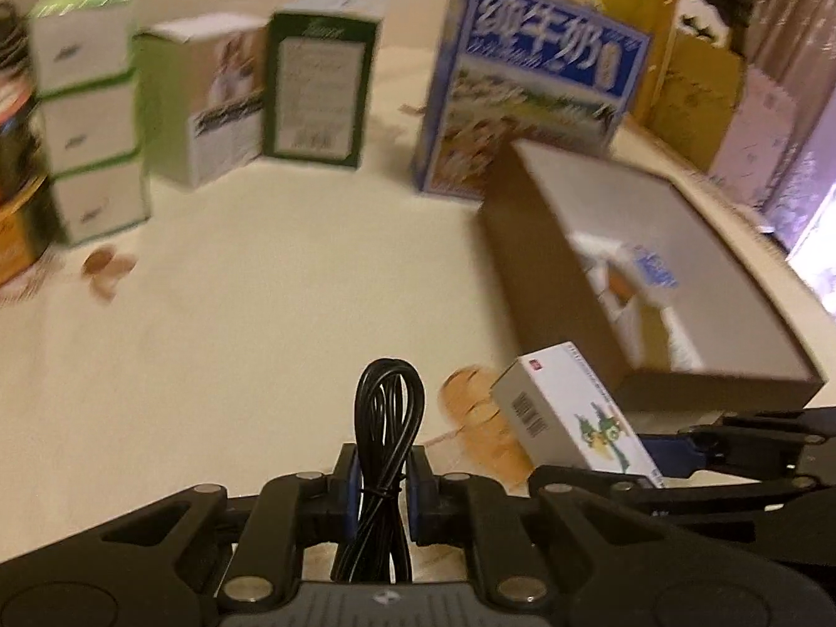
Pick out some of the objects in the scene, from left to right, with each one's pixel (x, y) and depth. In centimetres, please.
- light green white box: [201, 105]; 43.2 cm
- brown open box: [536, 195]; 37.1 cm
- yellow food package: [695, 106]; 92.0 cm

